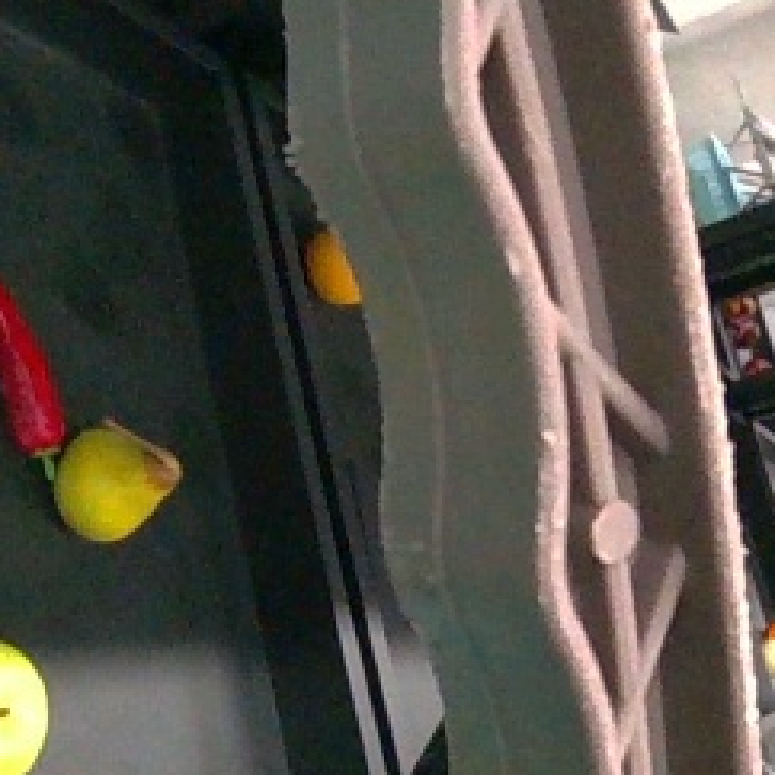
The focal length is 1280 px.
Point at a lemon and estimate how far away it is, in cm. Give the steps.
Position in the image: (113, 478)
Edges: (67, 525), (142, 442)
Size in pixels = √((142 − 67)² + (525 − 442)²) = 112 px
Physical size ≈ 6.7 cm
Depth = focal length × physical size ÷ size in pixels = 1280 × 6.7 ÷ 112 = 76.6 cm
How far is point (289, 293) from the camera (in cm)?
105.4
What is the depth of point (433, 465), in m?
0.07
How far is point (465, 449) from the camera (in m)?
0.07
